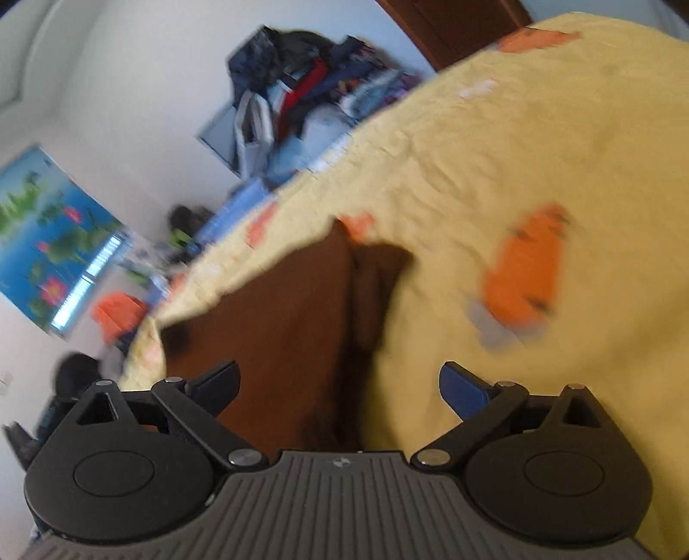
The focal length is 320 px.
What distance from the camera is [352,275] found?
0.782 feet

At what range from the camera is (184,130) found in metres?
2.217

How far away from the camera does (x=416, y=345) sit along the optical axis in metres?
0.172

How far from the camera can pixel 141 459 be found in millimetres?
49

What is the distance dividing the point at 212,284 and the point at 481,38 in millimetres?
2263

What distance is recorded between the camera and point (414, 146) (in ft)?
1.074

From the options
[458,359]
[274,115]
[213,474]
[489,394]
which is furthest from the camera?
[274,115]

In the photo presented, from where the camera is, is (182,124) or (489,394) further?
(182,124)

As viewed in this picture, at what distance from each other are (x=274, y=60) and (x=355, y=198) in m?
1.688

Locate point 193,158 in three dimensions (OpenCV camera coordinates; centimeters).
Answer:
(-129.0, -114.1, 241.2)

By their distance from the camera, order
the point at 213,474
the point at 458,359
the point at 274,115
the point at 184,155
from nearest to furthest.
the point at 213,474
the point at 458,359
the point at 274,115
the point at 184,155

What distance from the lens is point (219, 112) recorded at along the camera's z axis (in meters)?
2.100

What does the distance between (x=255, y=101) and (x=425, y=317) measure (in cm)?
187.8

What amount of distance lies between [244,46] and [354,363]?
224.2cm

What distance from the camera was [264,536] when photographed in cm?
3.7

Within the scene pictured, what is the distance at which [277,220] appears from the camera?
20.36 inches

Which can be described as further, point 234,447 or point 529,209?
point 529,209

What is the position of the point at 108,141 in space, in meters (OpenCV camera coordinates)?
(-2.230, -1.415, 2.215)

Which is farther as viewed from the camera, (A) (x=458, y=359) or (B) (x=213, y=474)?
(A) (x=458, y=359)

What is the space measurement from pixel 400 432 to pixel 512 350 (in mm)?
67

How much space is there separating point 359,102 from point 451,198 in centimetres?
172.7

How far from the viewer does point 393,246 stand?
0.232 m

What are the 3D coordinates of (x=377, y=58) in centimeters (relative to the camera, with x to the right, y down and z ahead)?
(21.9, -138.3, 154.7)
